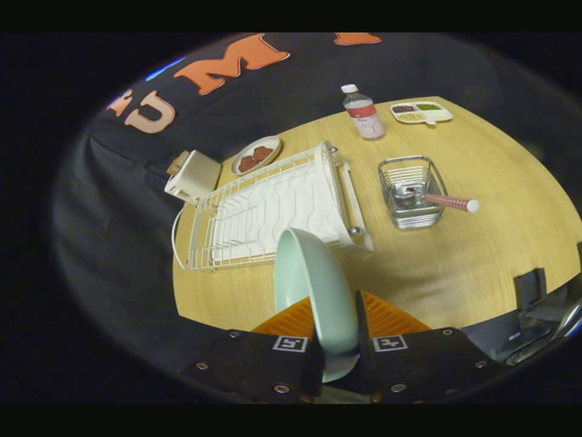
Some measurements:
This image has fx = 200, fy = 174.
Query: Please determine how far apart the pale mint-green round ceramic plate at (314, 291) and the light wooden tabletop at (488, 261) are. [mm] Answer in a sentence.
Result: The 3D distance between the pale mint-green round ceramic plate at (314, 291) and the light wooden tabletop at (488, 261) comes to 278 mm.
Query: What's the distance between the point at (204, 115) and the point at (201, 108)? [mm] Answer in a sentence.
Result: The distance of the point at (204, 115) from the point at (201, 108) is about 38 mm.
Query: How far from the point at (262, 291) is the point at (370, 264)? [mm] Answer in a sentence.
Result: The point at (262, 291) lies at a distance from the point at (370, 264) of about 223 mm.
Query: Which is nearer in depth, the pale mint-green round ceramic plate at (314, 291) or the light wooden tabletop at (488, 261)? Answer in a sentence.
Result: When the pale mint-green round ceramic plate at (314, 291) and the light wooden tabletop at (488, 261) are compared by distance to the camera, the closer is the pale mint-green round ceramic plate.
